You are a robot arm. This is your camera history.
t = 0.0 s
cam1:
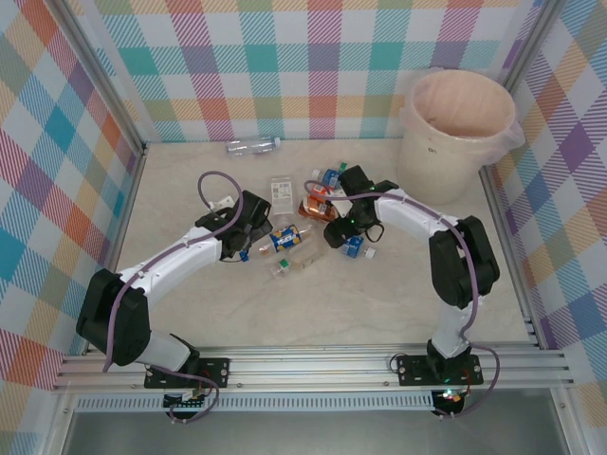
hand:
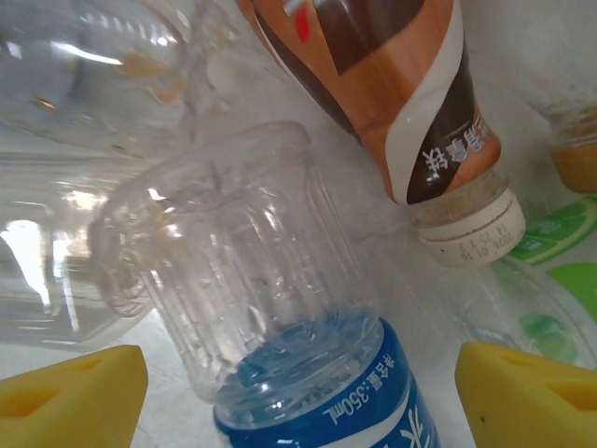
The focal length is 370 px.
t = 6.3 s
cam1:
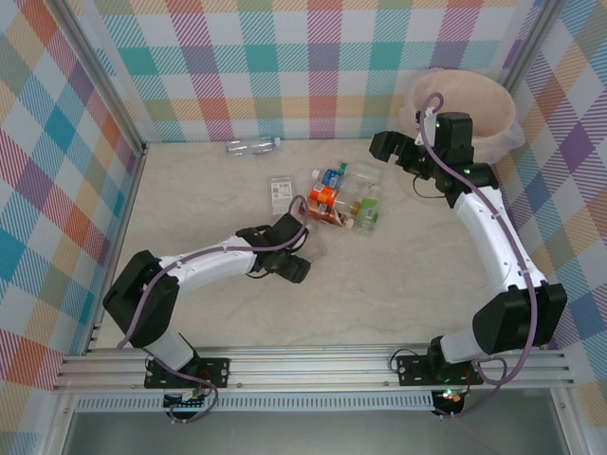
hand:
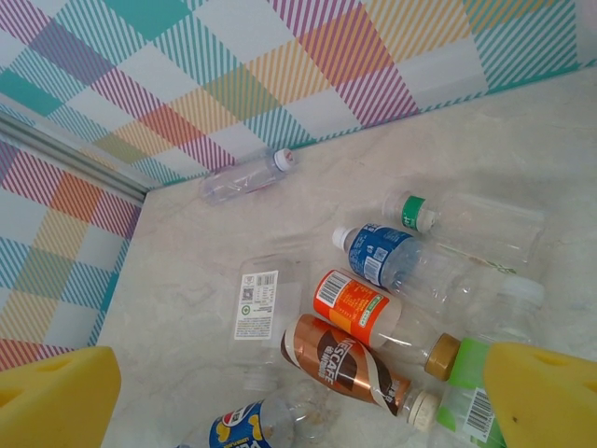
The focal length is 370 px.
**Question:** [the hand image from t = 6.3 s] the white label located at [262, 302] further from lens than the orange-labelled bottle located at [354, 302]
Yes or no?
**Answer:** yes

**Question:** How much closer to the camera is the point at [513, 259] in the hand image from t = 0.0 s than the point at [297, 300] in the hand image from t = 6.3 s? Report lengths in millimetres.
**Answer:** 351 mm

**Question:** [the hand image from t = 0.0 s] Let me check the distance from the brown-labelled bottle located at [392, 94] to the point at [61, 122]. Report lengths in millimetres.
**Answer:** 133 mm

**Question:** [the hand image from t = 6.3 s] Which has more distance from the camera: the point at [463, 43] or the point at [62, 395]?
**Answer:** the point at [463, 43]

